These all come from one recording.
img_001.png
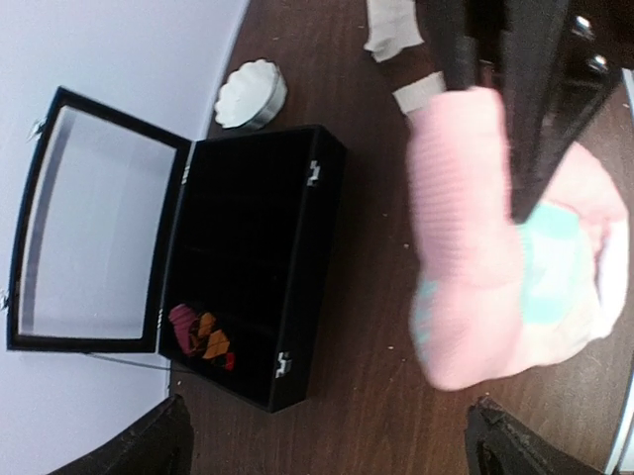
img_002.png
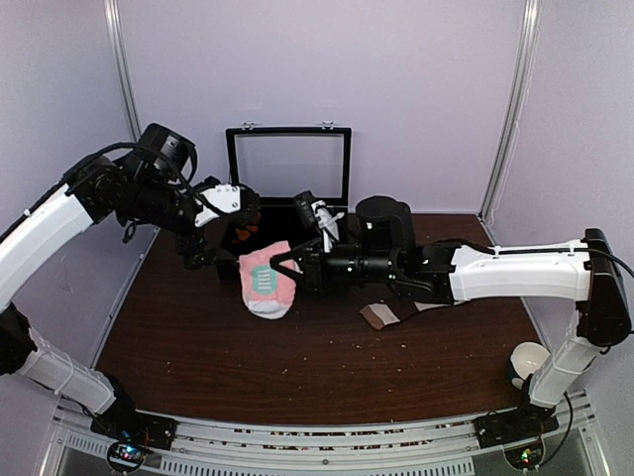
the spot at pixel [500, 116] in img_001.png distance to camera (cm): 7.9
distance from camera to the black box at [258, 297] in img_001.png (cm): 42.4
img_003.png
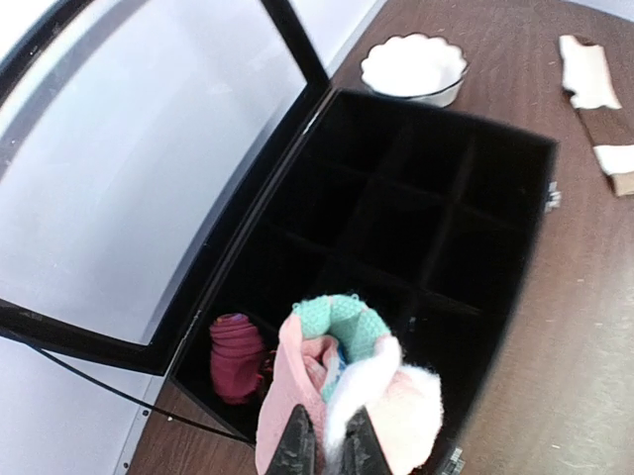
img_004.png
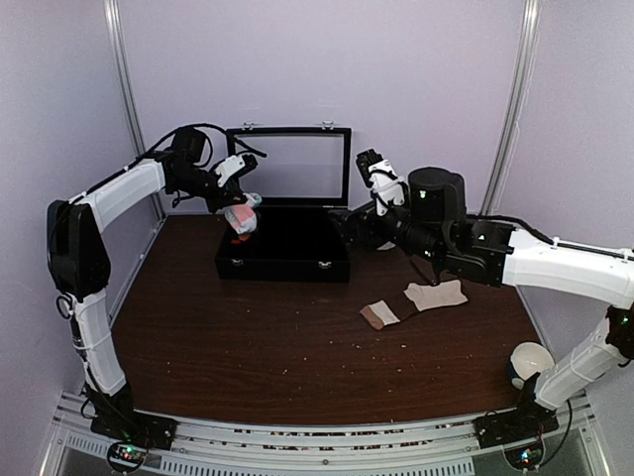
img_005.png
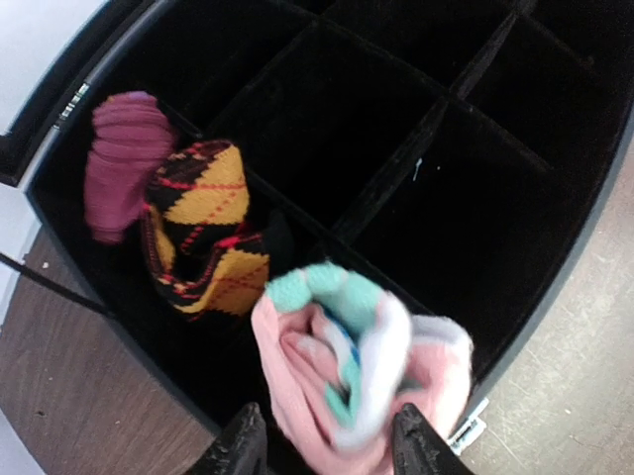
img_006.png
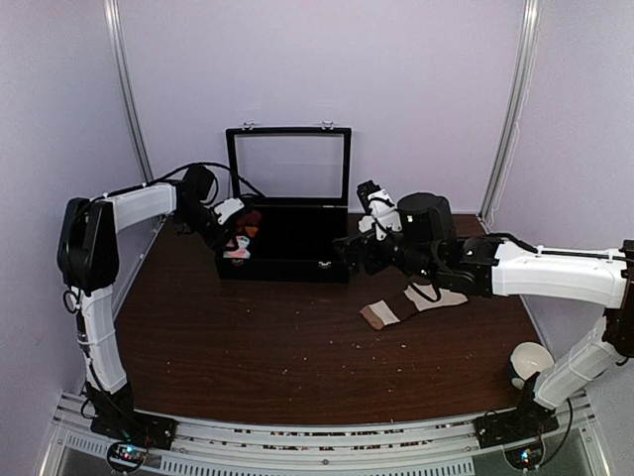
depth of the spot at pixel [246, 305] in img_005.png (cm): 14.4
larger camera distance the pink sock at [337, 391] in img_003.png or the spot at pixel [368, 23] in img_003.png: spot at pixel [368, 23] in img_003.png
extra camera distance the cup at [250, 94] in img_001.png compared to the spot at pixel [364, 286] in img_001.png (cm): 14.4
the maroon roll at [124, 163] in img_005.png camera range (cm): 14.7
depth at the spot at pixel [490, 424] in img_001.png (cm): 7.7
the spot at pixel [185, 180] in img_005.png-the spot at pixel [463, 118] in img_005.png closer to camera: spot at pixel [185, 180] in img_005.png
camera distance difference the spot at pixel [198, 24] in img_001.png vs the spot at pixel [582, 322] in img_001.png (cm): 46.3
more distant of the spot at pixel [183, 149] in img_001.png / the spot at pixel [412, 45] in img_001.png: spot at pixel [183, 149] in img_001.png
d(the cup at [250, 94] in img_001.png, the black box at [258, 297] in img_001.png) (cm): 36.9
